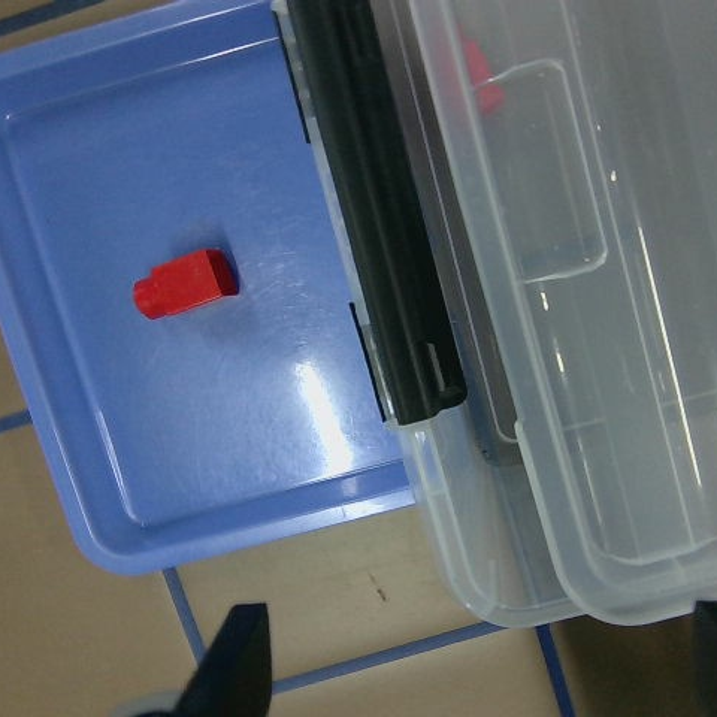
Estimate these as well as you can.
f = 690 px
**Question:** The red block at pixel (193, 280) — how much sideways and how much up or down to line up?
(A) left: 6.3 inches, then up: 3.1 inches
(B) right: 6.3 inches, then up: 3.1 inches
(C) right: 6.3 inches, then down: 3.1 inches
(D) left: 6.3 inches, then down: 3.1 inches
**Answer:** (A) left: 6.3 inches, then up: 3.1 inches

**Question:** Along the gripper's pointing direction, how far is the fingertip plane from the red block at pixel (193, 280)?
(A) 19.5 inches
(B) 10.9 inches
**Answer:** (B) 10.9 inches

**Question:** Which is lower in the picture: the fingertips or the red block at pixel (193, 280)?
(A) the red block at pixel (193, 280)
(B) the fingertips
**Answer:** (B) the fingertips

